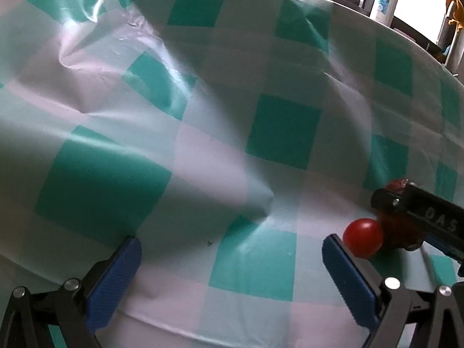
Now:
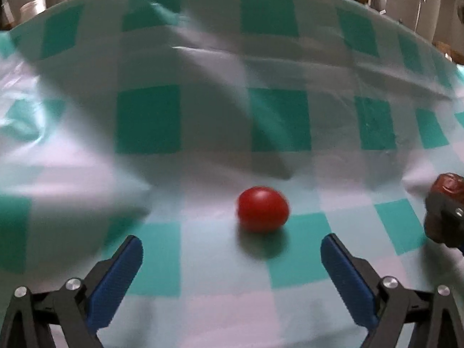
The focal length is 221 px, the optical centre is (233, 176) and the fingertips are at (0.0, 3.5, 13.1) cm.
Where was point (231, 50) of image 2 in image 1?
[363, 92]
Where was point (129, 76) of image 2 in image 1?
[274, 83]
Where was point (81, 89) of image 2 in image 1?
[218, 74]
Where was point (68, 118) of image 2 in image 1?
[200, 99]
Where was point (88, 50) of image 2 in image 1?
[232, 39]
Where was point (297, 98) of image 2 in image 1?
[401, 151]
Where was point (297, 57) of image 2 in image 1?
[408, 115]
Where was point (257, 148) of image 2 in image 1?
[366, 186]
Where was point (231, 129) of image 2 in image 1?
[352, 164]
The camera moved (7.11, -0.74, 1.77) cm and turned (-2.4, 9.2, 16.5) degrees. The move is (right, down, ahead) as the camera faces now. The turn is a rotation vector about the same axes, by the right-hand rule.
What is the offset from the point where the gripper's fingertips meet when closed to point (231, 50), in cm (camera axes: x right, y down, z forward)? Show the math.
Match in image 1: (363, 92)
Lens distortion: too large to triangulate
Estimated depth ~ 17.3 cm
Right of the camera ~ -0.1 cm
Down from the camera ~ -11.1 cm
From the fingertips = (right, down, depth) - fingertips = (-0.1, -11.1, 17.3) - (0.0, 3.5, 13.1) = (-0.1, -14.6, 4.2) cm
Between the fingers? no
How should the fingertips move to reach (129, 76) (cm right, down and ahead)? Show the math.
Match in image 1: (274, 83)
Lens distortion: too large to triangulate
Estimated depth ~ 16.0 cm
Right of the camera ~ -8.9 cm
Down from the camera ~ -8.5 cm
From the fingertips = (right, down, depth) - fingertips = (-8.9, -8.5, 16.0) - (0.0, 3.5, 13.1) = (-8.9, -12.0, 2.9) cm
Between the fingers? no
